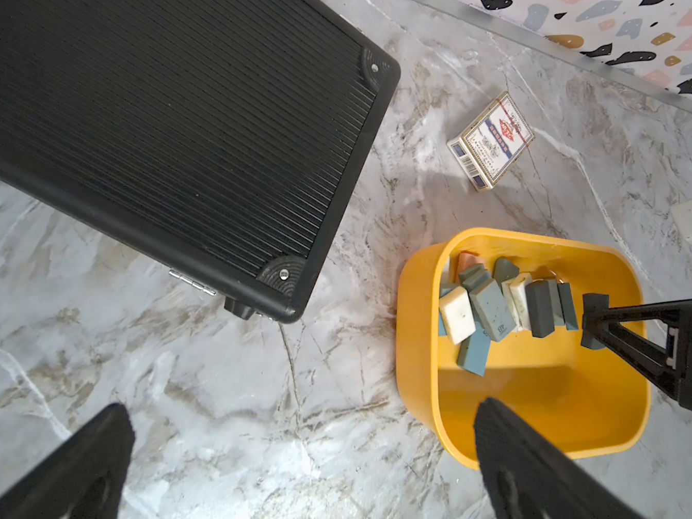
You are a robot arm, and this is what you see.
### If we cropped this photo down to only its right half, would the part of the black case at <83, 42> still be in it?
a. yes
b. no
b

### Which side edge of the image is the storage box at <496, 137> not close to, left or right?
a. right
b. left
b

